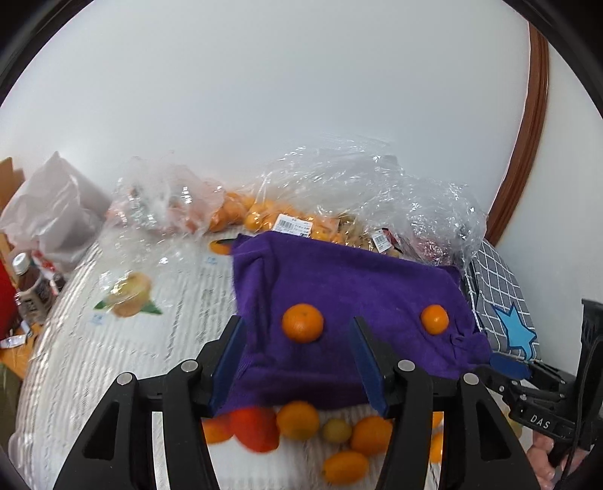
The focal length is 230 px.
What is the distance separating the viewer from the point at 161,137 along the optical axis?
0.337 meters

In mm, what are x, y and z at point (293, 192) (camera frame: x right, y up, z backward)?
(-8, 118, -385)

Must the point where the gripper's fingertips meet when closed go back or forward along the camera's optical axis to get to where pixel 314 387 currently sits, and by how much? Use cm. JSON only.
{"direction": "forward", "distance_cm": 3.8}

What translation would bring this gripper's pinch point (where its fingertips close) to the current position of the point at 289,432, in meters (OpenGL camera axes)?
(-0.006, -0.096, -0.012)

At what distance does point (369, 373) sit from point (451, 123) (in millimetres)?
575

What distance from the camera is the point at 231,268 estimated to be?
0.298 metres

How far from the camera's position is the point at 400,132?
394 mm

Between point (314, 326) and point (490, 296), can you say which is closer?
point (314, 326)

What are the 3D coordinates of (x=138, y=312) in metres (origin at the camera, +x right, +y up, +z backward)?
(-0.173, -0.056, -0.205)

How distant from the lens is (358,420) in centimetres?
17.6

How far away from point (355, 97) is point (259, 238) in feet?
1.056

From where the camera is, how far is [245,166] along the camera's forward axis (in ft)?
1.303

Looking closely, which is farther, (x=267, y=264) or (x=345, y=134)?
(x=345, y=134)

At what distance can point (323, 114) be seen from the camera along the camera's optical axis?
361 millimetres

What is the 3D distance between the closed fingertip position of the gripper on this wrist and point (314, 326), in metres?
0.098

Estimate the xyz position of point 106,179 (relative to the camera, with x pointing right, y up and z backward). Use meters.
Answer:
(-0.416, 0.179, -0.353)

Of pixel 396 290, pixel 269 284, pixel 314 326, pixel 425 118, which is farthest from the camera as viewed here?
pixel 425 118

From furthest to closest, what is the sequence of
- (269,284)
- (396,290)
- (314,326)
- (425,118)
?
1. (425,118)
2. (396,290)
3. (269,284)
4. (314,326)

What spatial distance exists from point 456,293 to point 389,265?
13.6cm

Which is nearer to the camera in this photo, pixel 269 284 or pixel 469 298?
pixel 269 284

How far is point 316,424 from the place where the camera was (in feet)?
0.489

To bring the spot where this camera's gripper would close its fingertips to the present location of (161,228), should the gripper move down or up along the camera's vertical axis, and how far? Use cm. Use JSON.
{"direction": "up", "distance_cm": 7.8}

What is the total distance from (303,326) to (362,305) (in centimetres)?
11.1

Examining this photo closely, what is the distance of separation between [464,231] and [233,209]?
0.429 m

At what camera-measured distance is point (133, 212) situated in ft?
0.770

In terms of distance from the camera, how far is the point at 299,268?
320mm

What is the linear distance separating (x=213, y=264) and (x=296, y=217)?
0.511ft
